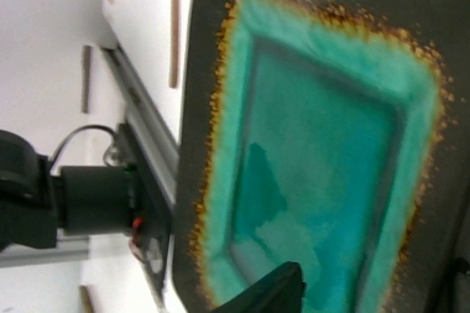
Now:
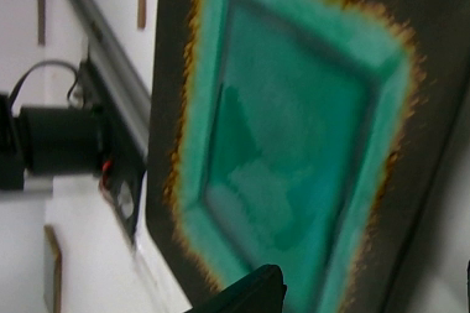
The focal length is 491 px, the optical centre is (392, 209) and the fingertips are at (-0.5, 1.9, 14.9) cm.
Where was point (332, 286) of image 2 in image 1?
out of view
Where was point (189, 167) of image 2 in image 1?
[215, 217]
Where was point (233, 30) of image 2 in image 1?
[257, 76]
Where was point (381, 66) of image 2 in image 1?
[407, 92]
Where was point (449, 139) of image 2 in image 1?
out of view
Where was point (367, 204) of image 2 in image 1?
[395, 240]
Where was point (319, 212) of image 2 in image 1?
[346, 260]
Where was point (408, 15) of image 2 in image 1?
[433, 35]
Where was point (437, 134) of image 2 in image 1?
[468, 154]
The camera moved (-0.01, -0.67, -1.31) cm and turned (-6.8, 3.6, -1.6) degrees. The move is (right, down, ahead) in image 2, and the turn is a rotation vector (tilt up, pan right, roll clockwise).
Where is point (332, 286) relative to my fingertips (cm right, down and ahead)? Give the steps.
In image 1: out of view, so can't triangulate
Estimated depth ≈ 19.3 cm
Right of the camera = (x − centre x) × depth ÷ focal length = (332 − 392) × 19.3 ÷ 491 = -2.4 cm
Down from the camera = (y − centre y) × depth ÷ focal length = (286 − 209) × 19.3 ÷ 491 = 3.0 cm
Offset = (right, down, depth) − fingertips = (-2.4, 3.0, 19.3) − (-0.5, 1.9, 14.9) = (-1.9, 1.1, 4.4) cm
Would the fingertips close on that exact spot? no
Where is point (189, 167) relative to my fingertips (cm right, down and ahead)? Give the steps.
In image 1: (215, 217)
Lens distortion: small
Without the rotation = (215, 217) rotated by (6.8, -3.6, 1.6) degrees = (179, 152)
Parallax in y = 152 − 167 = -15 px
Pixels from centre = 152 − 209 = -57 px
Depth = (focal length × move down − pixels from centre × move ahead) ÷ parallax = (491 × (-0.67) − (-57) × (-1.31)) ÷ (-15) = (-328.97 − 74.67) ÷ (-15) = -403.64 ÷ (-15) = 26.9 cm
Right of the camera = (x − centre x) × depth ÷ focal length = (189 − 392) × 26.9 ÷ 491 = -11.1 cm
Down from the camera = (y − centre y) × depth ÷ focal length = (167 − 209) × 26.9 ÷ 491 = -2.3 cm
Offset = (right, down, depth) − fingertips = (-11.1, -2.3, 26.9) − (-0.5, 1.9, 14.9) = (-10.6, -4.2, 12.0) cm
Would the fingertips close on that exact spot? no
